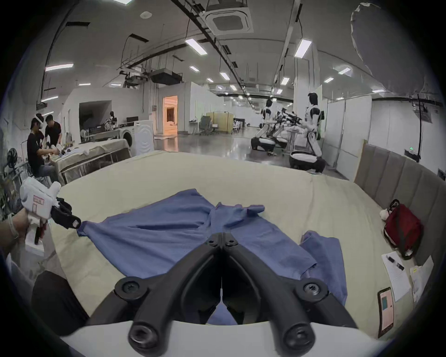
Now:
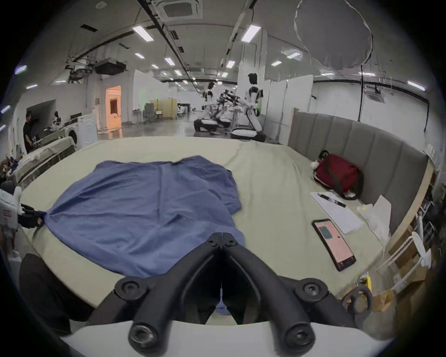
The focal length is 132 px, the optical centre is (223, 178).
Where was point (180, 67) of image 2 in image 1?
[235, 82]
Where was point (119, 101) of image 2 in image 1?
[176, 110]
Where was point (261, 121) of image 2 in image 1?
[320, 144]
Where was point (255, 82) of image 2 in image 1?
[316, 103]
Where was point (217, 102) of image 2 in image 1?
[274, 120]
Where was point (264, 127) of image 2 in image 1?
[323, 151]
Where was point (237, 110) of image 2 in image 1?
[296, 131]
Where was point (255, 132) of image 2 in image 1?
[315, 157]
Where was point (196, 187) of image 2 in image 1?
[286, 254]
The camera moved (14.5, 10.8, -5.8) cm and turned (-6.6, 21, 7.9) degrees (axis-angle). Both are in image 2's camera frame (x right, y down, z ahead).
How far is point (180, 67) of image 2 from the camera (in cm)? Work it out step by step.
Match in image 1: (235, 82)
Lens distortion: too large to triangulate
Depth: about 547.1 cm
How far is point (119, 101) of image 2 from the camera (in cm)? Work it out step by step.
Match in image 1: (176, 110)
Lens distortion: too large to triangulate
Depth: about 467.8 cm
